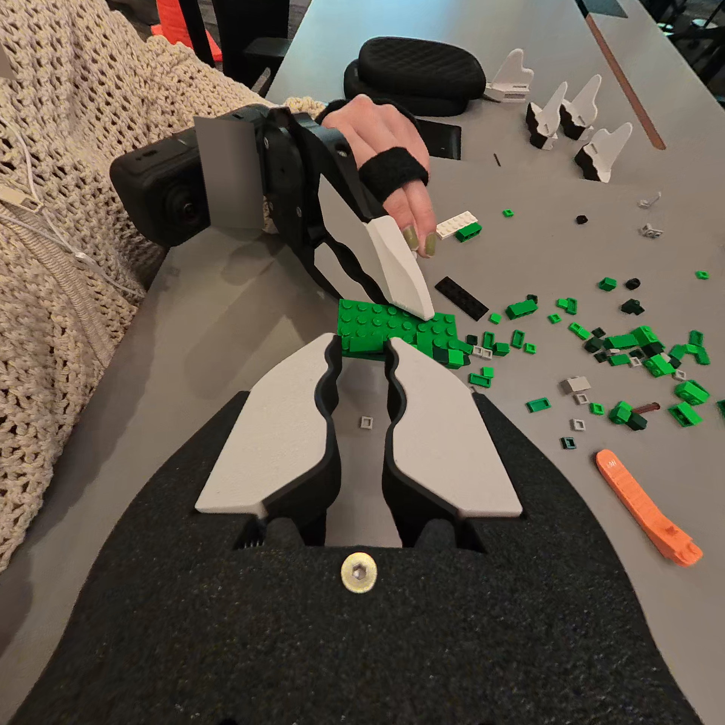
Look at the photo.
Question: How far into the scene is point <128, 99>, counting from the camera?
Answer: 9.5 inches from the camera.

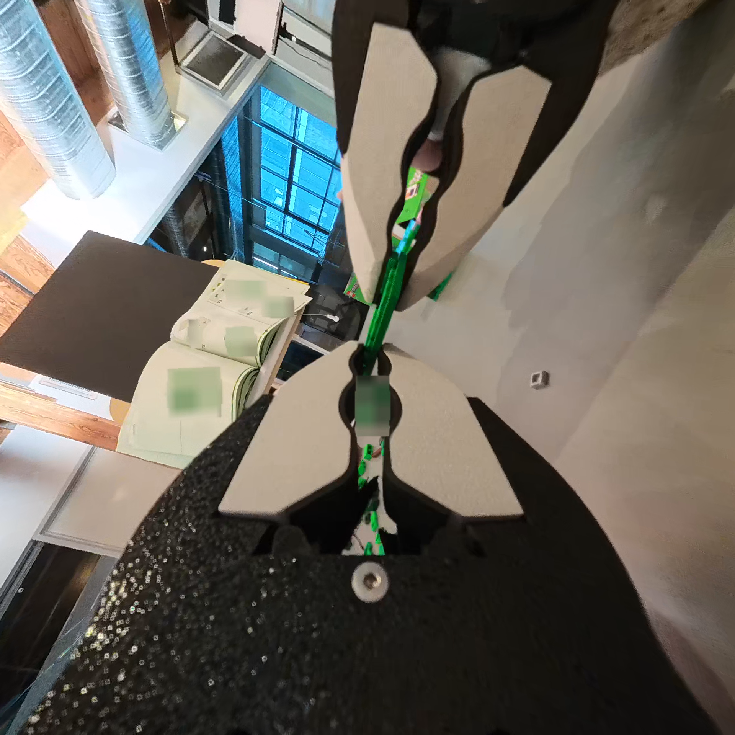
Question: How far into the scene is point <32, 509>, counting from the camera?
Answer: 113.4 inches from the camera.

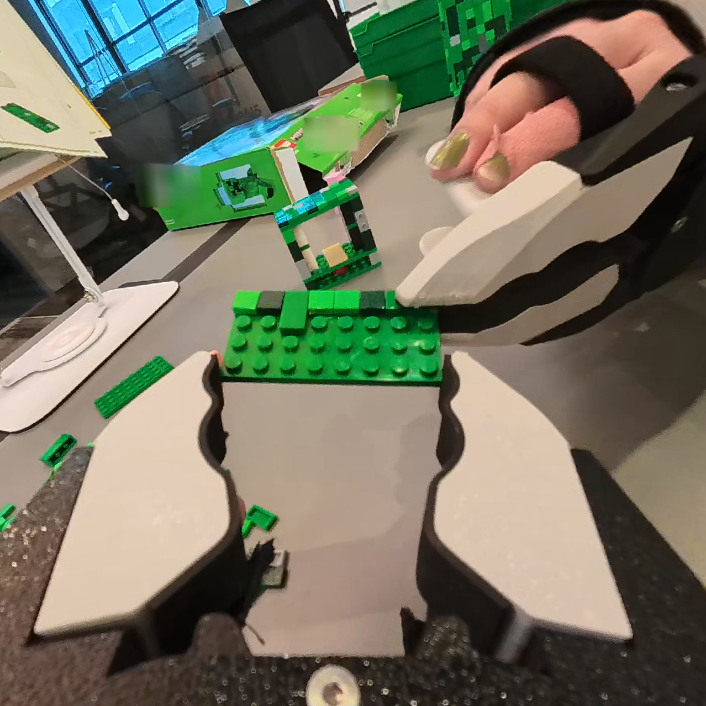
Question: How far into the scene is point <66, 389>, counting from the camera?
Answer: 15.0 inches from the camera.

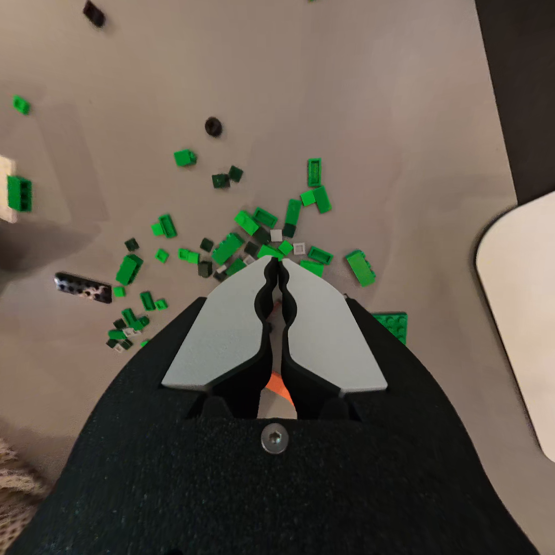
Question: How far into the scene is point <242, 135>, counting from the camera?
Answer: 5.8 inches from the camera.

